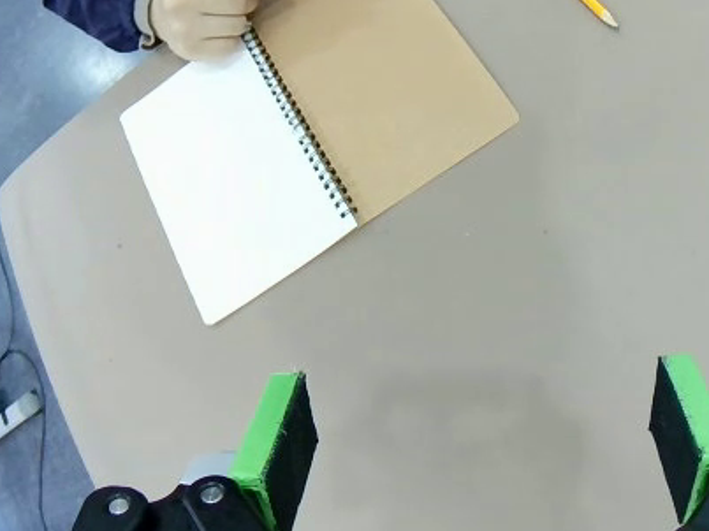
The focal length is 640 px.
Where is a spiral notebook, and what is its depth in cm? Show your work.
Position in the image: (391, 80)
Edges: (161, 220), (450, 26)
Size in pixels = √((450 - 161)² + (220 - 26)²) = 348 px
Real size ≈ 27.5 cm
Distance = focal length × real size / size in pixels = 640 × 27.5 / 348 = 50.6 cm
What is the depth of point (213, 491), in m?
0.093
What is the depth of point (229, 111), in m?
0.492
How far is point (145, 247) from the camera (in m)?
0.483
